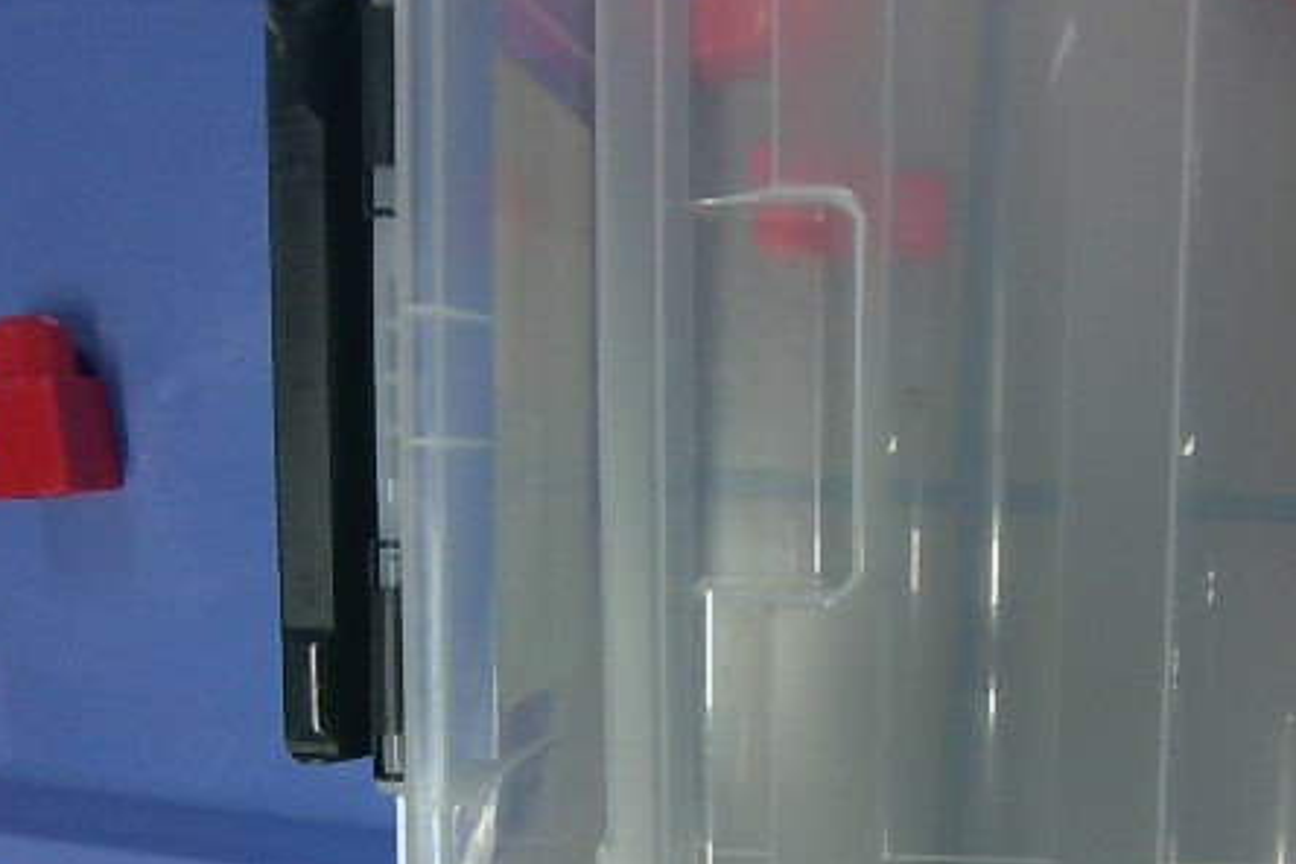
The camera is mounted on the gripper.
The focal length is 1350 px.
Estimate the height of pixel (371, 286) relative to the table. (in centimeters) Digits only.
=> 14.1
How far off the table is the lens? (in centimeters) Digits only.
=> 44.4
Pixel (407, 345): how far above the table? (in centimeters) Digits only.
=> 15.8
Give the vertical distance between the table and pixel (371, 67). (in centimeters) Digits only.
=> 15.1
